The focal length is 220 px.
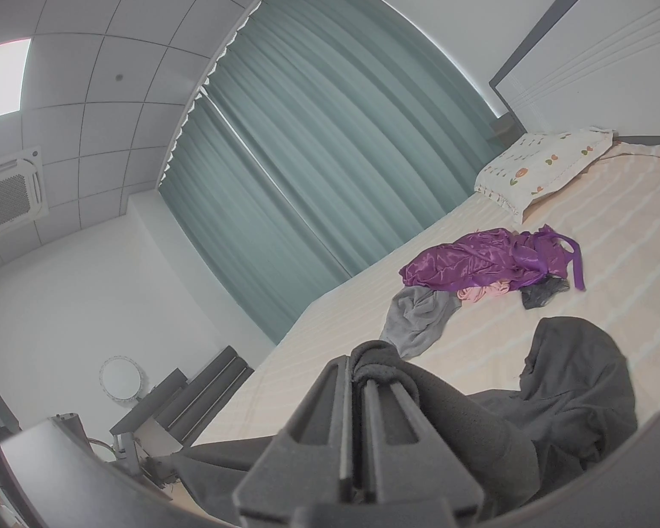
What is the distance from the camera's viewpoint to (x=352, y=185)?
163.8 cm

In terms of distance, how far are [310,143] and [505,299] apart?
170.8 cm

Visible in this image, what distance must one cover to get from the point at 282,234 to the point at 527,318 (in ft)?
6.583

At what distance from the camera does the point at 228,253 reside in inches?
99.54

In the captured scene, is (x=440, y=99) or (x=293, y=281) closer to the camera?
(x=440, y=99)

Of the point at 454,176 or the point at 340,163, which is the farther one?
the point at 340,163

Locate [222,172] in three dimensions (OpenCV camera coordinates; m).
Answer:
(-1.135, -0.932, 2.085)

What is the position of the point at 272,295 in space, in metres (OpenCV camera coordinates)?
(-0.654, 0.360, 2.515)

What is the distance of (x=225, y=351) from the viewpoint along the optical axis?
2.481 meters

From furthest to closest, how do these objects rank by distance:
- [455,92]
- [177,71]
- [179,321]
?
[179,321], [177,71], [455,92]

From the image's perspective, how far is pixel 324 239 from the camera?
1.940 metres

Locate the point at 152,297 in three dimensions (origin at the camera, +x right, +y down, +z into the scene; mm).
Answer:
(-2228, 450, 2373)

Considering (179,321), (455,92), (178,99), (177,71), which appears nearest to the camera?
(455,92)

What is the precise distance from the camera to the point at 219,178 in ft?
6.988

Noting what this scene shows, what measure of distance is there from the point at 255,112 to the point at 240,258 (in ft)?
5.104

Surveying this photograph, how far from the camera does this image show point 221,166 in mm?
2062

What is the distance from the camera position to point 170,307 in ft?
8.121

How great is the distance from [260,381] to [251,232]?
1575mm

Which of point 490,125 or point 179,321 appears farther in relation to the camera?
point 179,321

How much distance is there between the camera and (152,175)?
2.396 m

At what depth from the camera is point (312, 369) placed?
2.582ft

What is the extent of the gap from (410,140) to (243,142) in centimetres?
150.0

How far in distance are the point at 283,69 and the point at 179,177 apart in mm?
1896
